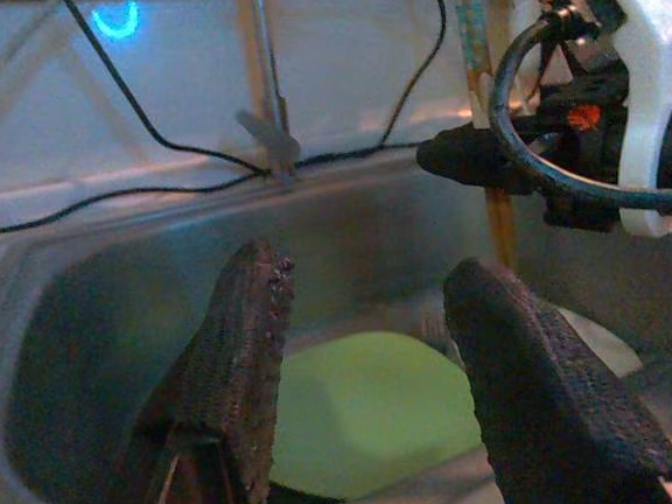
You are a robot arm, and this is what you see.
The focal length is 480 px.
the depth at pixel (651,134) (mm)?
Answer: 160mm
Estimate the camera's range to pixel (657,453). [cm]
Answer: 5.7cm
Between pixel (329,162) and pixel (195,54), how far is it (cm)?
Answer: 19.0cm
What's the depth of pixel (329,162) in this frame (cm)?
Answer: 57.4cm
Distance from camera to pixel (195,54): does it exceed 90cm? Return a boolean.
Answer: false
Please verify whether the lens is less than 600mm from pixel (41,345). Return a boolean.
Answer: true
